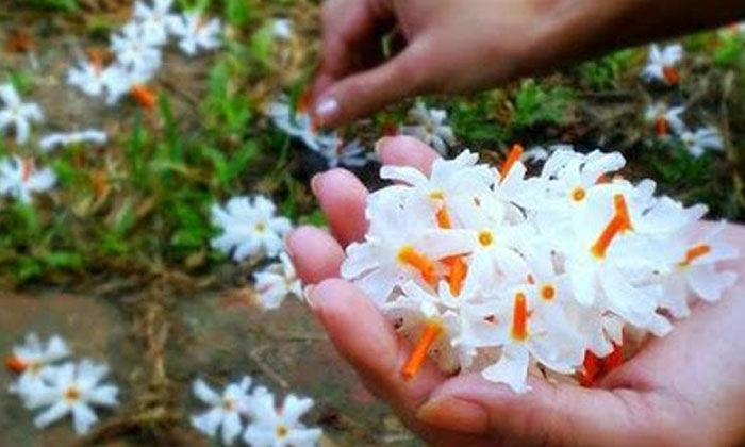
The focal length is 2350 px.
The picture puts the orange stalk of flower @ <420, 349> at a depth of 659 mm.
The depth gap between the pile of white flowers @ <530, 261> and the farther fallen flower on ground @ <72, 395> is 238 mm.
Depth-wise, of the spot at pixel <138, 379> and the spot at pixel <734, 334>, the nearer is the spot at pixel <734, 334>.
